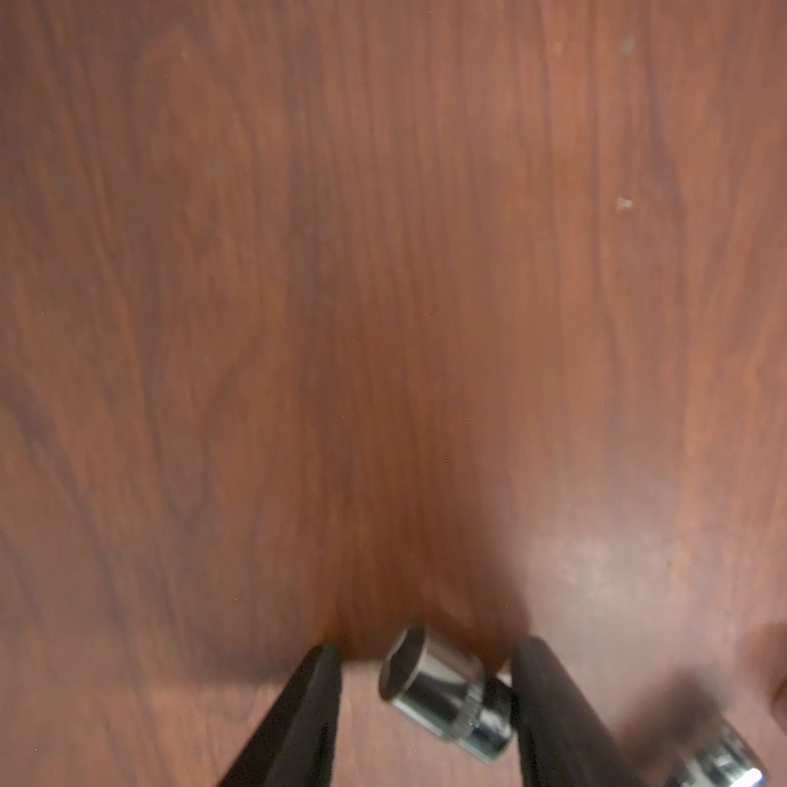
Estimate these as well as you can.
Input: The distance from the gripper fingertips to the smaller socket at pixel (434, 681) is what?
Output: Approx. 0.5 inches
